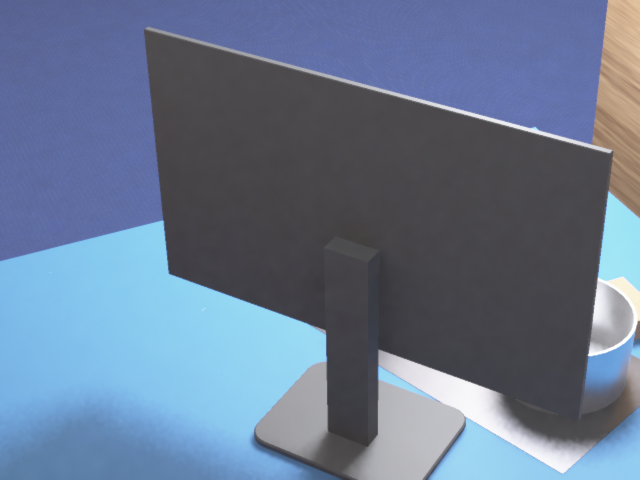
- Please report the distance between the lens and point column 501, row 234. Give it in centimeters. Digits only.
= 138
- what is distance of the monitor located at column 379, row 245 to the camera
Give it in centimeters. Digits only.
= 148
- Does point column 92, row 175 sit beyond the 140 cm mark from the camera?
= yes
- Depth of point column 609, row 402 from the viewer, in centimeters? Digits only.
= 168
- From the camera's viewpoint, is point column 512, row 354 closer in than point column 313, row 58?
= yes
